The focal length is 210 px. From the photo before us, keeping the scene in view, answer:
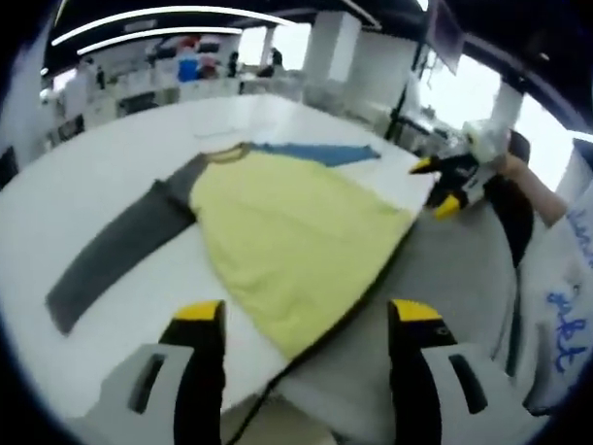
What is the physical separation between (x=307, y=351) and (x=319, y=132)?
714 millimetres

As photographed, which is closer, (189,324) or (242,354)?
(189,324)

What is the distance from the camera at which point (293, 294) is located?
0.239m

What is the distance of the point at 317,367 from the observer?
181mm

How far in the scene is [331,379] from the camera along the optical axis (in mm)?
171

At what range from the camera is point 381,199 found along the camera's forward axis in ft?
1.430

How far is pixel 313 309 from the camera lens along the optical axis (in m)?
0.228

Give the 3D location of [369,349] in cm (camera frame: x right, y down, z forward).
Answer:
(8.5, 15.2, 20.2)

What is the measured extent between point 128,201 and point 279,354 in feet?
1.180

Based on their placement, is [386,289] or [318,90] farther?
[318,90]

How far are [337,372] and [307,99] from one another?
3.732 m

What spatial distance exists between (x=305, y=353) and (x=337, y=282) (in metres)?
0.104

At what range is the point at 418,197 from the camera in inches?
19.37

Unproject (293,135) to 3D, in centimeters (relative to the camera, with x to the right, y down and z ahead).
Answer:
(-1.1, -28.8, 64.5)

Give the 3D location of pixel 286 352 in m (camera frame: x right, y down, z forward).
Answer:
(-0.011, 0.134, 0.183)

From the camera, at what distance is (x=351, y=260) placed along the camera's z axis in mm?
294

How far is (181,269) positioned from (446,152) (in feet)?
1.517

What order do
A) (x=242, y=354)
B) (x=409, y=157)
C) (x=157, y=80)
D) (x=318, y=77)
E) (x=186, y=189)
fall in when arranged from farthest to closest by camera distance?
(x=318, y=77) > (x=157, y=80) > (x=409, y=157) > (x=186, y=189) > (x=242, y=354)

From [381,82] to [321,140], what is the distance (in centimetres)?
464.9

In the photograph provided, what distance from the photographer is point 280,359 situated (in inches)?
7.02

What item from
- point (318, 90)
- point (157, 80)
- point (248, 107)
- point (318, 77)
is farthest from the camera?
point (318, 77)

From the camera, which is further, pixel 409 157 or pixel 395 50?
pixel 395 50

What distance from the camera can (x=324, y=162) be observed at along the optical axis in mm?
524
